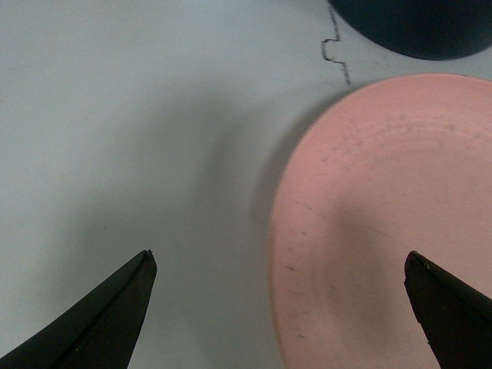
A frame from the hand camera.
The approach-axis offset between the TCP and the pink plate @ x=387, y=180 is 8.2 cm.
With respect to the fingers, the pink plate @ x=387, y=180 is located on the right.
